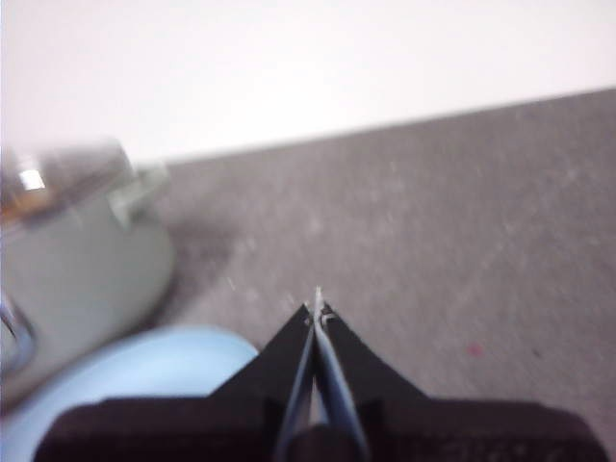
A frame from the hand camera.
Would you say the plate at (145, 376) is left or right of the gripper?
Relative to the end effector, the plate at (145, 376) falls on the left.
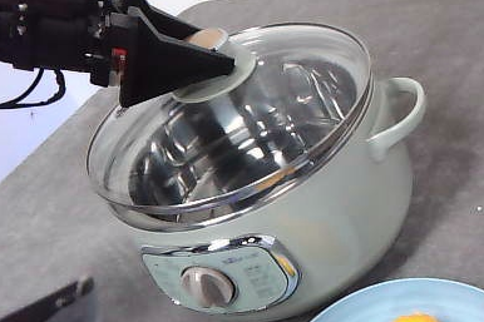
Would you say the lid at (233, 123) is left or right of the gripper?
Relative to the end effector, the lid at (233, 123) falls on the left.
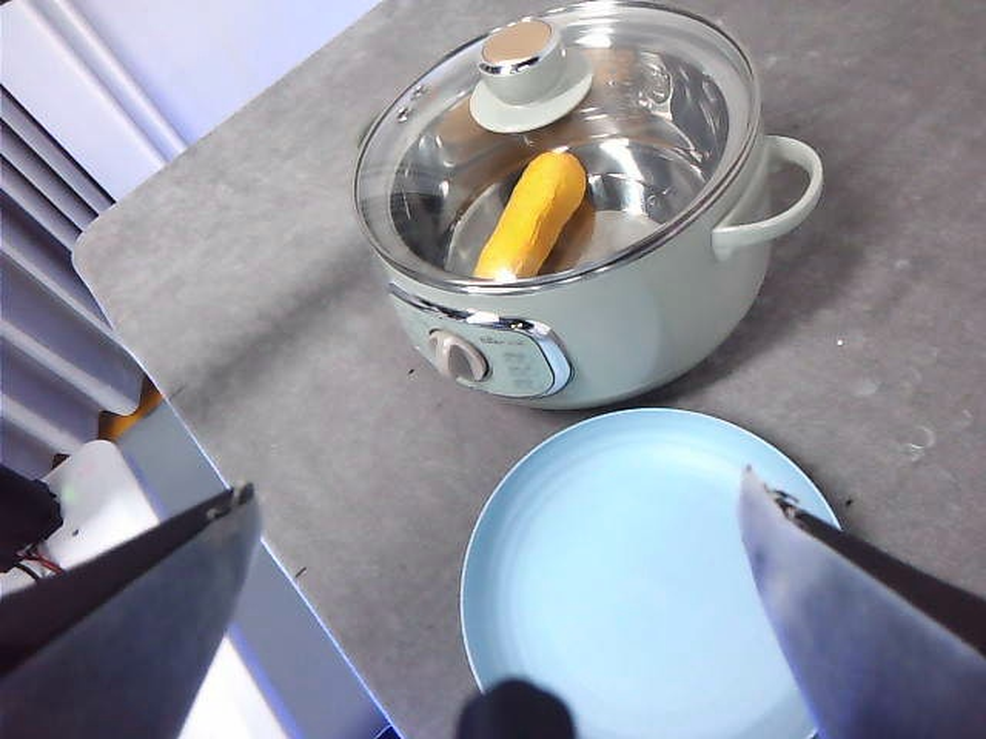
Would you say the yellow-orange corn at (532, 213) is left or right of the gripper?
Relative to the end effector, the yellow-orange corn at (532, 213) falls on the right.
